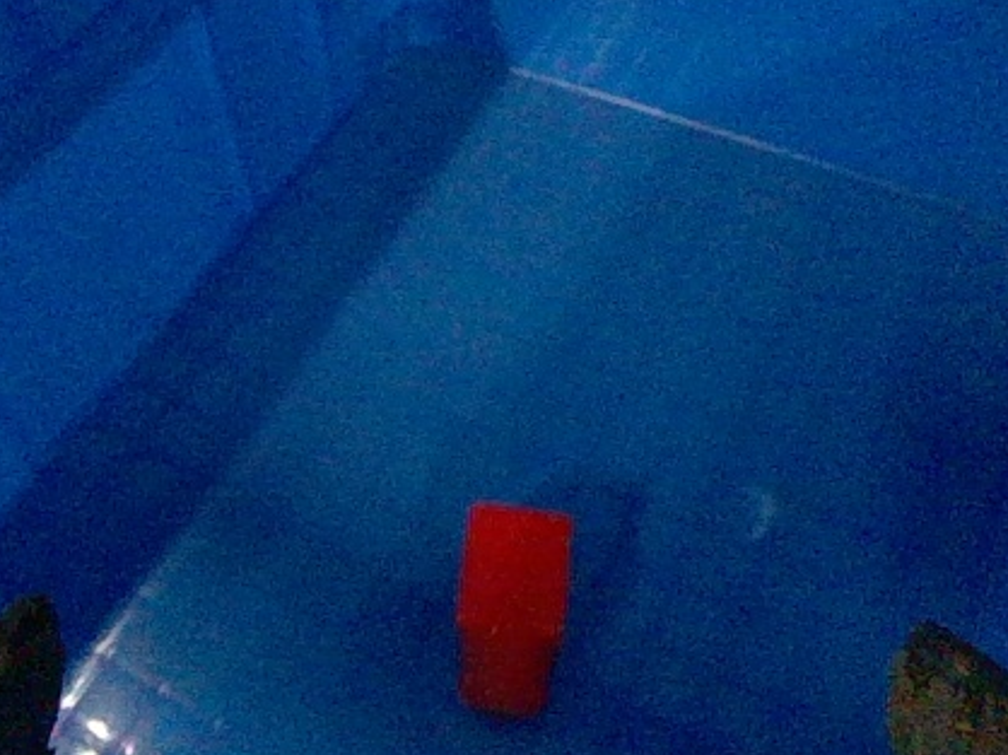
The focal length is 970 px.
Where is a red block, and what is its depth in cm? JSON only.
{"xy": [512, 601], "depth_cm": 24.7}
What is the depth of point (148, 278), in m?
0.363
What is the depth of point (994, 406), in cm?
33.4
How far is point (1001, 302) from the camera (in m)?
0.358
